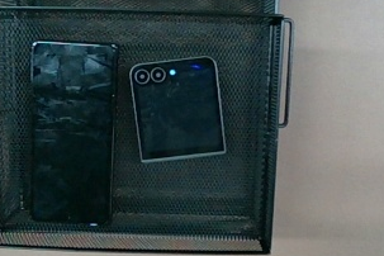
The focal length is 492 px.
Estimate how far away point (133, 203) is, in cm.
55.1
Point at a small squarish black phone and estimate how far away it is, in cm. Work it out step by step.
Pixel: (176, 106)
Endpoints: (172, 59), (184, 158)
Size in pixels = √((184 - 172)² + (158 - 59)²) = 100 px
Actual size ≈ 8.2 cm
Distance = focal length × actual size / size in pixels = 492 × 8.2 / 100 = 40.3 cm
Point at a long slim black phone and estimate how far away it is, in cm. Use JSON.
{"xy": [75, 133], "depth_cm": 41.0}
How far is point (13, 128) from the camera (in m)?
0.466
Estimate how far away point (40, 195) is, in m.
0.421
